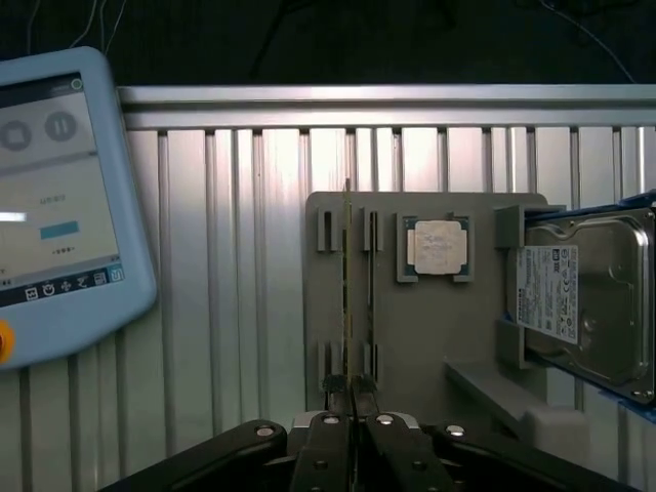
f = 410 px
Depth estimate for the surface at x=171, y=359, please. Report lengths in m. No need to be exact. The camera is 0.34 metres from the surface at x=171, y=359.
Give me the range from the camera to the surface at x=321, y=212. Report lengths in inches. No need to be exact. Roughly 13 inches from the viewpoint.
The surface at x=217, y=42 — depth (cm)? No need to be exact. About 117 centimetres.
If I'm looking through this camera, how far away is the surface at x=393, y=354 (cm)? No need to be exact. Roughly 34 centimetres.
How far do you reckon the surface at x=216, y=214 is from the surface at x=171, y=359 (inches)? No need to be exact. About 5 inches, straight-line.
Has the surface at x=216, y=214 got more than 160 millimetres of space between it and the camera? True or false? True
